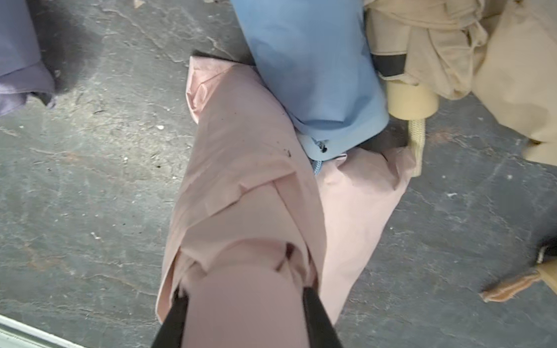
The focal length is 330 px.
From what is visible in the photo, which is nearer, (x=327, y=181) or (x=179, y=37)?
(x=179, y=37)

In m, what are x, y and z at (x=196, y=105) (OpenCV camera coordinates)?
(-0.056, -0.044, 0.216)

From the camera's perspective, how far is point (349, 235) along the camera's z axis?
25.1cm

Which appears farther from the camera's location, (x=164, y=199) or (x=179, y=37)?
(x=164, y=199)

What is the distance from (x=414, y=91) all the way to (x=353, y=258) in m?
0.124

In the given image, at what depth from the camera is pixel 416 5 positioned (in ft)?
0.547

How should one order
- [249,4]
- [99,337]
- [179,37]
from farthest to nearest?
1. [99,337]
2. [179,37]
3. [249,4]

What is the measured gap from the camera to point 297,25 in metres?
0.163

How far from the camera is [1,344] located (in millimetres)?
293

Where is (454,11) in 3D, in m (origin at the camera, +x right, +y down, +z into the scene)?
(0.085, -0.075, 0.169)

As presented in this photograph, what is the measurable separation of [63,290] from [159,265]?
0.280ft

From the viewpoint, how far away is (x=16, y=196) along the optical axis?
0.749ft

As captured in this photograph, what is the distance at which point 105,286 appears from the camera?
0.283 m

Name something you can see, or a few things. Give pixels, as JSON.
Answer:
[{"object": "pink umbrella", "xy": [248, 176]}]

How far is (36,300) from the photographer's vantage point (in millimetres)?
276

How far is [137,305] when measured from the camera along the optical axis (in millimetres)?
299

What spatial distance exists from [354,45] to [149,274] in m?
0.235

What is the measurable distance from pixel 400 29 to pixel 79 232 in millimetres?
260
